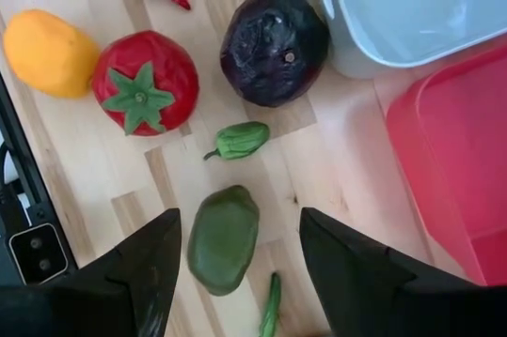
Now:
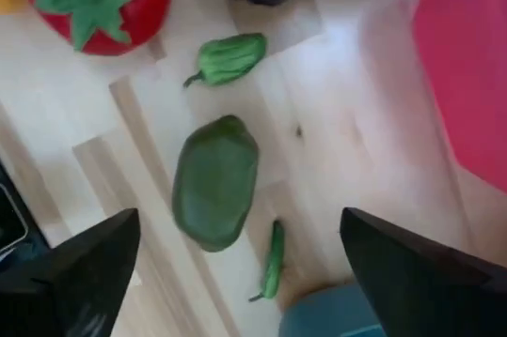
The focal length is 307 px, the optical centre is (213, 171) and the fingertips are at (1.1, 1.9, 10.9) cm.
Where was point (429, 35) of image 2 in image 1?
[397, 131]
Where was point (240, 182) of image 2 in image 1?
[243, 239]
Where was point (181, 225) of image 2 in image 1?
[193, 271]
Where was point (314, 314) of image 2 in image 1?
out of view
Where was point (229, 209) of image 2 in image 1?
[233, 261]
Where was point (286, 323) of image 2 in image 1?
out of view
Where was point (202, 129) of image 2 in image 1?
[215, 194]
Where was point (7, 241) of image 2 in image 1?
[52, 272]
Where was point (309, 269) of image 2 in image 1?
[302, 318]
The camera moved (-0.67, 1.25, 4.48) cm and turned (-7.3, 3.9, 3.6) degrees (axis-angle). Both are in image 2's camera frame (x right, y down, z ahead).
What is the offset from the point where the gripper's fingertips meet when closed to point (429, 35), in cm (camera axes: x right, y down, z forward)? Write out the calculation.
Same point in image 1: (397, 131)
Lens distortion: small
Without the rotation = (397, 131) rotated by (7.3, -3.9, -3.6) degrees = (370, 82)
Parallax in x = 370 - 429 = -59 px
Pixels from centre = 370 - 213 = 157 px
Depth = (focal length × move right - pixels from centre × move ahead) / parallax = (307 × (-0.67) - 157 × 4.48) / (-59) = (-205.69 - 703.36) / (-59) = -909.05 / (-59) = 15.4 cm
Right of the camera ≈ 11.0 cm
Down from the camera ≈ -6.9 cm
Offset = (right, down, depth) - fingertips = (11.0, -6.9, 15.4) - (1.1, 1.9, 10.9) = (9.9, -8.8, 4.5) cm
Would closing now pinch that exact spot? no
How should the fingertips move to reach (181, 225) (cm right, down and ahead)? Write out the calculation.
Same point in image 1: (193, 271)
Lens distortion: small
Without the rotation = (193, 271) rotated by (7.3, -3.9, -3.6) degrees = (178, 231)
Parallax in y = 231 - 225 = 6 px, too small to triangulate
Estimated depth ≈ 16.9 cm
Right of the camera = (x - centre x) × depth / focal length = (181 - 213) × 16.9 / 307 = -1.8 cm
Down from the camera = (y - centre y) × depth / focal length = (225 - 171) × 16.9 / 307 = 3.0 cm
Offset = (right, down, depth) - fingertips = (-1.8, 3.0, 16.9) - (1.1, 1.9, 10.9) = (-2.9, 1.1, 6.0) cm
Would closing now pinch that exact spot? no
